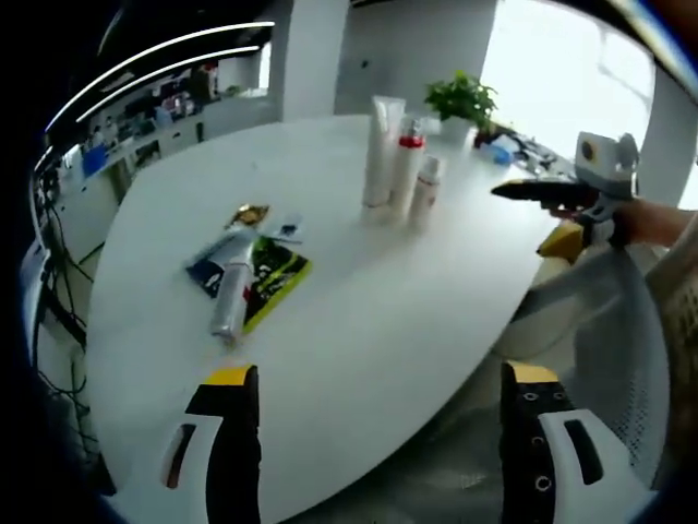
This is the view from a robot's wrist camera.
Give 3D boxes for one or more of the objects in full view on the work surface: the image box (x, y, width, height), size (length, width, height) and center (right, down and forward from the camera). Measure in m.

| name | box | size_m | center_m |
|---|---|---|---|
| white squeeze tube | [209, 241, 45, 104] | [0.101, 0.032, 0.032] | [-0.117, 0.036, 0.219] |

